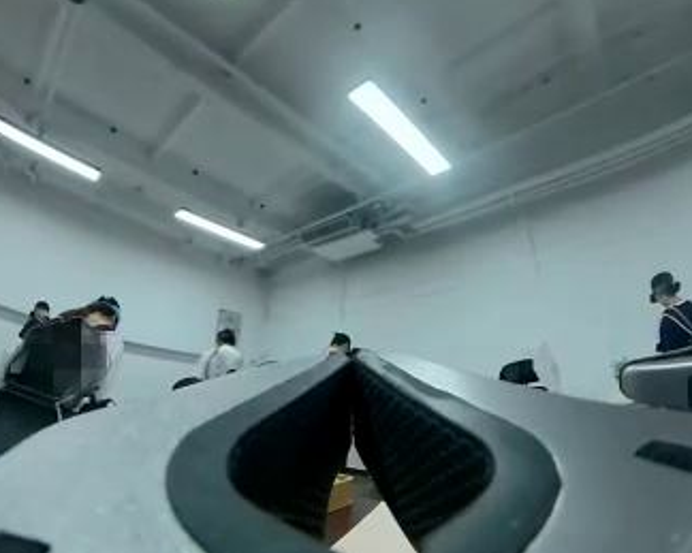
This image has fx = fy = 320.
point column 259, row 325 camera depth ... 547 cm
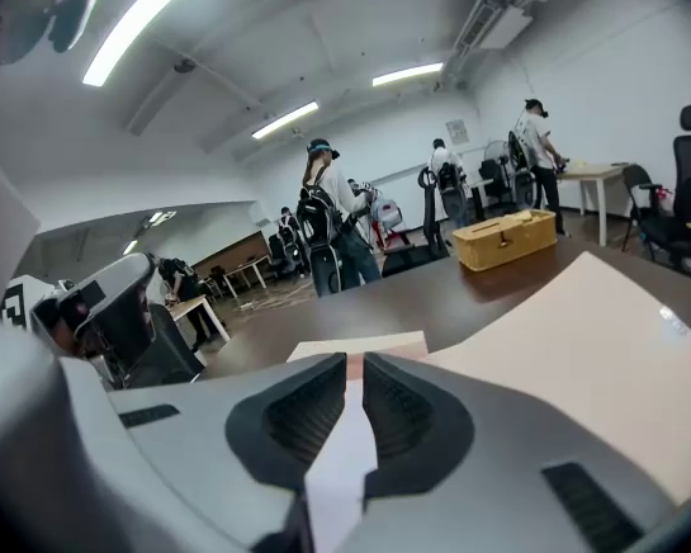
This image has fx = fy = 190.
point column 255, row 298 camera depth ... 405 cm
